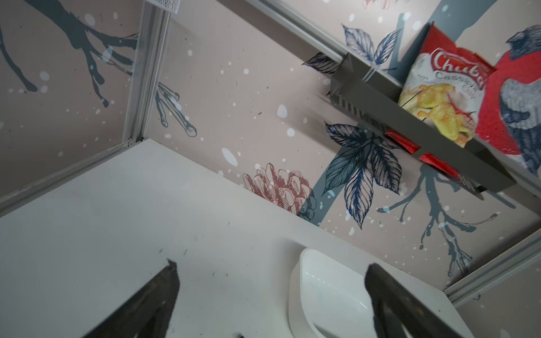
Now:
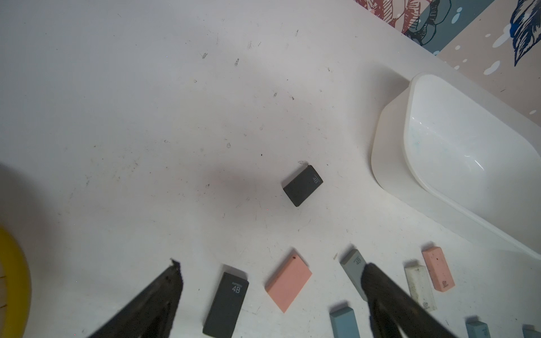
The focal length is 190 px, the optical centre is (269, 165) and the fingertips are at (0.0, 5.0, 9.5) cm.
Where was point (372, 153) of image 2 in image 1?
[289, 310]
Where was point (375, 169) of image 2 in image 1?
[292, 326]
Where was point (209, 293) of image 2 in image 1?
out of view
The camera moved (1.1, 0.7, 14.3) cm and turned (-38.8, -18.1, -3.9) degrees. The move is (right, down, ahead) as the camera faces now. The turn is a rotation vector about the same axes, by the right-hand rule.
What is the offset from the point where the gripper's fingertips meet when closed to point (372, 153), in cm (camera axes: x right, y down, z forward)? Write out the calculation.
In image 1: (289, 310)
Lens distortion: small
Corrected for the turn = (289, 310) rotated by (38.8, 18.1, 3.9) degrees = (340, 166)
Disparity in x = 340 - 372 = -32 px
Pixels from centre = 340 - 269 = 71 px
Depth = (focal length * move right - pixels from centre * move ahead) / disparity = (190 * 1.1 - 71 * 14.3) / (-32) = (209 - 1015.3) / (-32) = -806.3 / (-32) = 25.2 cm
Right of the camera ~ 13.7 cm
Down from the camera ~ -1.4 cm
From the fingertips = (right, down, depth) - fingertips = (13.7, -1.4, 25.2) - (0.0, 5.0, 9.5) = (13.7, -6.4, 15.7) cm
Is that point where the fingertips would close? no
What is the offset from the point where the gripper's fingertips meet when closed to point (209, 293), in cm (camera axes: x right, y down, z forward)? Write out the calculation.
In image 1: out of view, so can't triangulate
Depth ~ 17.5 cm
Right of the camera ~ -5.5 cm
Down from the camera ~ 11.1 cm
From the fingertips = (right, down, depth) - fingertips = (-5.5, 11.1, 17.5) - (0.0, 5.0, 9.5) = (-5.5, 6.1, 8.0) cm
Is that point where the fingertips would close? no
